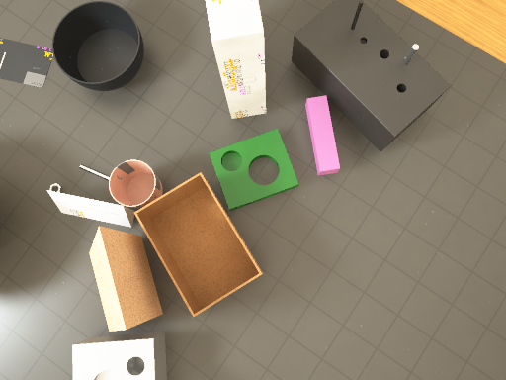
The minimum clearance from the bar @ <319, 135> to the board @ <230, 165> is 3 centimeters.
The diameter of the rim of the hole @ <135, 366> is 2 centimeters.
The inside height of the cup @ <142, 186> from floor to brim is 5 centimeters.
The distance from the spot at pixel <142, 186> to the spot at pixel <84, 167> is 8 centimeters.
